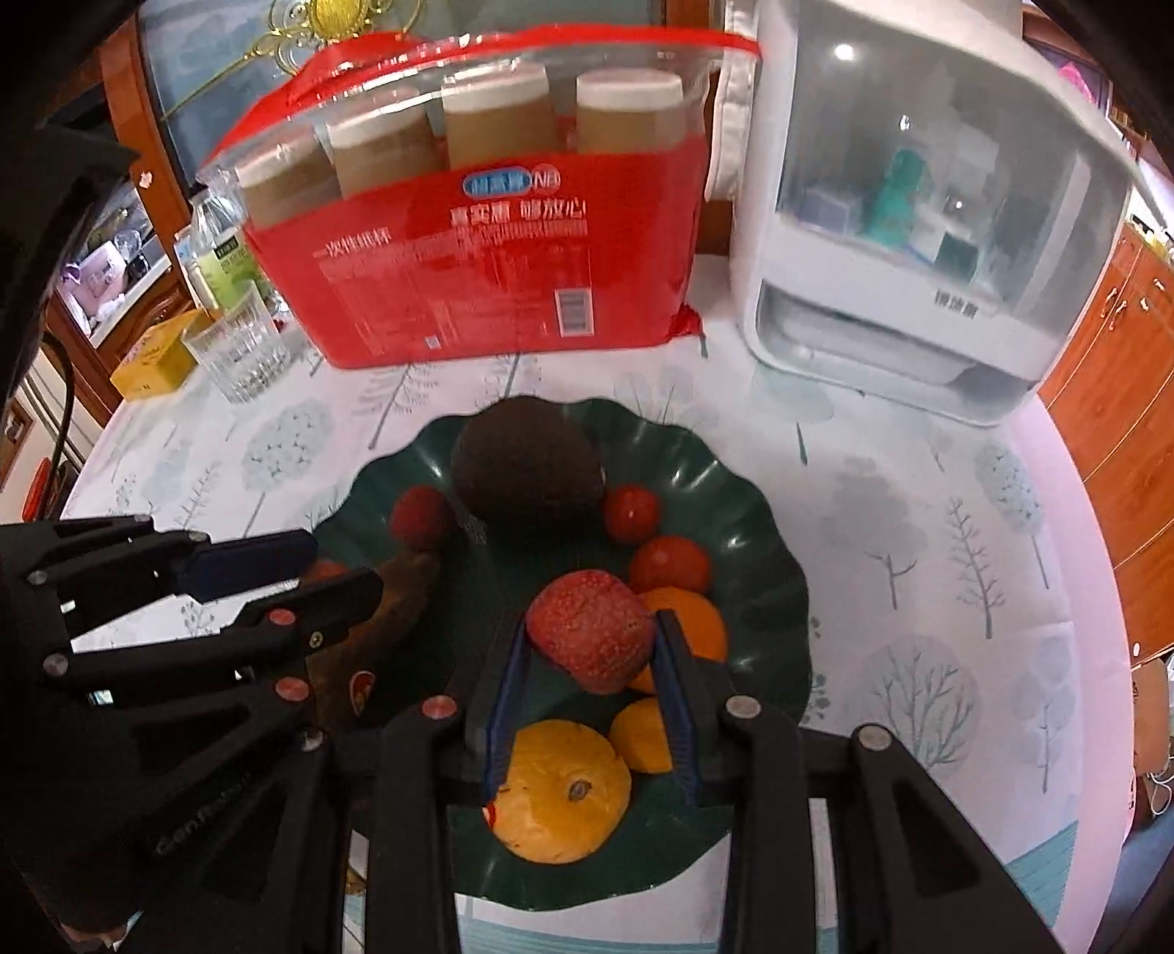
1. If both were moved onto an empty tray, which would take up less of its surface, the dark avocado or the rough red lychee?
the rough red lychee
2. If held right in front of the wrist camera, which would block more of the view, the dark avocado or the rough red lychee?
the dark avocado
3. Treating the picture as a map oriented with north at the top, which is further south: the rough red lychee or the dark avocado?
the rough red lychee
